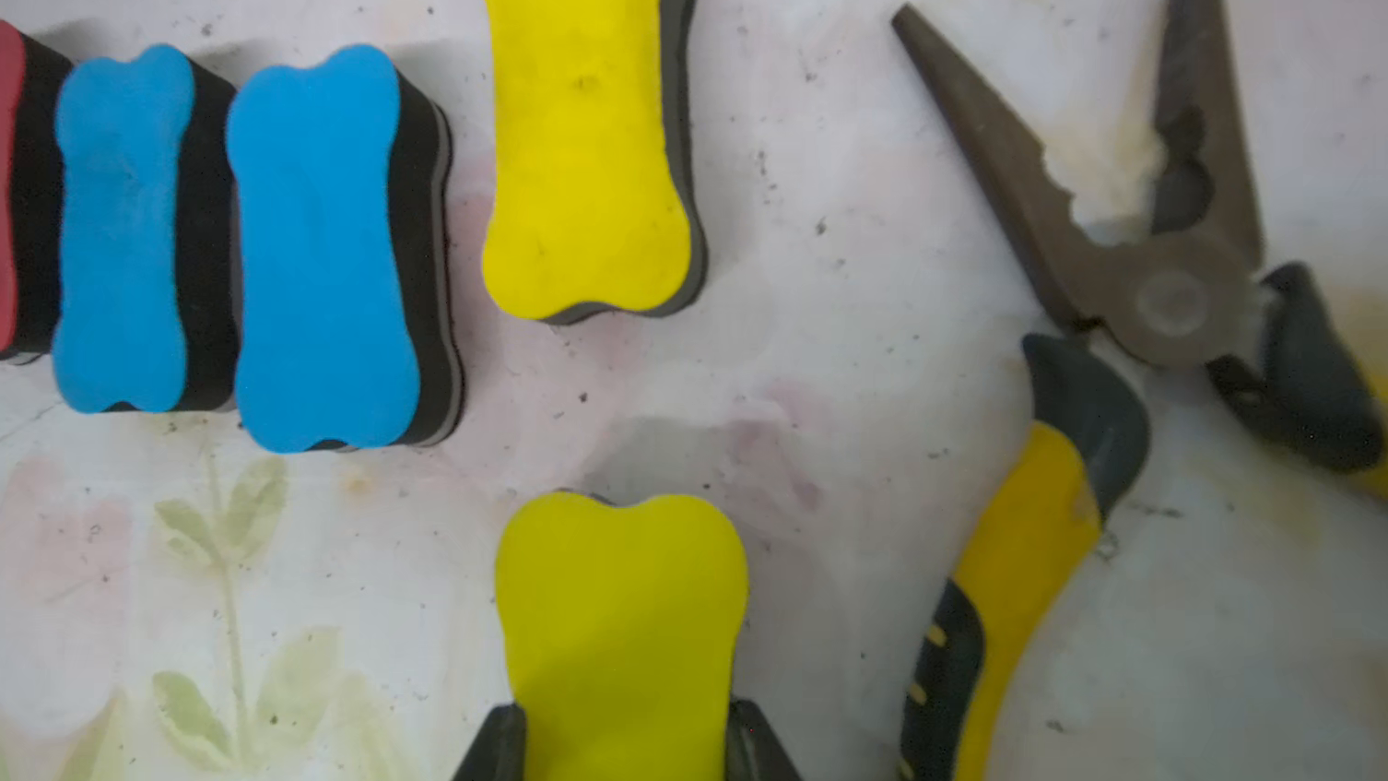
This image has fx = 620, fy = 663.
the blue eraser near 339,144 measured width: 3.9 centimetres
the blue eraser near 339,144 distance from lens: 11.6 centimetres
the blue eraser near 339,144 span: 6.9 centimetres
